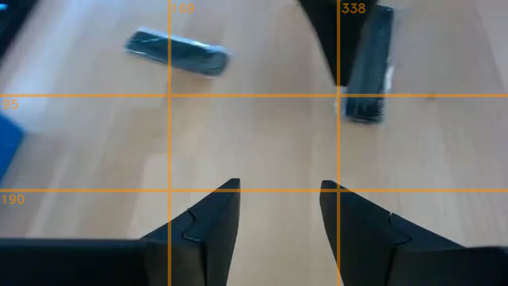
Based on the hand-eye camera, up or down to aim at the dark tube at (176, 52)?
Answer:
Up.
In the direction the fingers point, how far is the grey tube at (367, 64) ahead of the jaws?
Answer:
13.2 centimeters.
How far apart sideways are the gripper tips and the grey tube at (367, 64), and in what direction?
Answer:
Right by 8.4 centimeters.
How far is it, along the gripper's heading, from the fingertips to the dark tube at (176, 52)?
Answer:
18.5 centimeters.
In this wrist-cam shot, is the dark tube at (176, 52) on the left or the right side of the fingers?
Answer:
Left.
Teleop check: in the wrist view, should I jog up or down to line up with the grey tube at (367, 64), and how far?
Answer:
Up by 4.6 centimeters.
